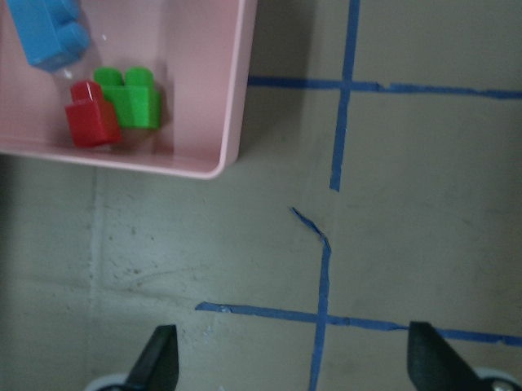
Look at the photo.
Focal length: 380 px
If someone blew on the green block near (134, 98) from the side facing the middle of the photo, which way would it drift in the image, right or left? left
Which way should a virtual pan shift the view, right or left, so that the red block near (92, 123) drifts toward the edge? right
Would the green block near (134, 98) appear on the left or right if this photo were shown mirrored? right
